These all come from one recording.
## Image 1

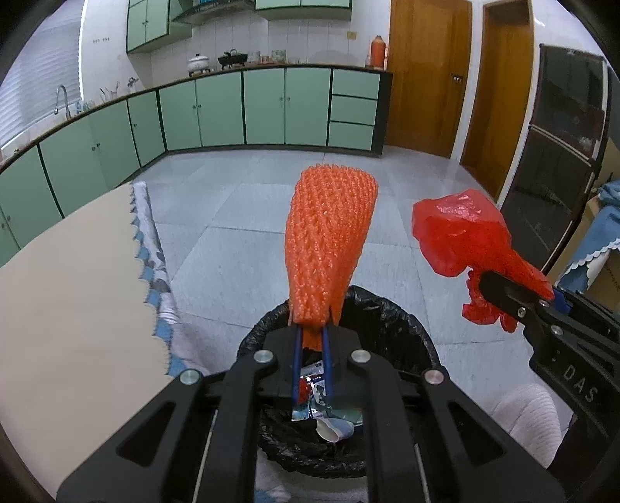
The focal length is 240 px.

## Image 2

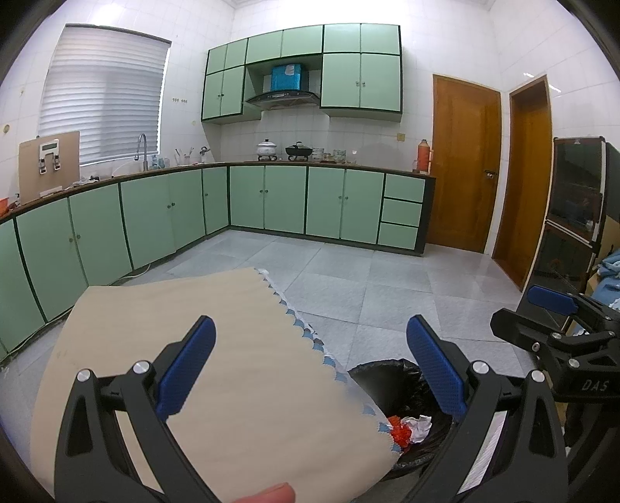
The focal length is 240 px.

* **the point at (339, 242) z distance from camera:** 239.6 cm
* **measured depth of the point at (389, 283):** 168.1 cm
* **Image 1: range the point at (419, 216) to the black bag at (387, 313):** 33.5 cm
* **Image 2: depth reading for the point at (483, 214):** 233.4 cm
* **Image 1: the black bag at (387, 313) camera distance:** 41.8 cm
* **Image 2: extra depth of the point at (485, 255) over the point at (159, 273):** 74.1 cm
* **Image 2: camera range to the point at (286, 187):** 234.3 cm
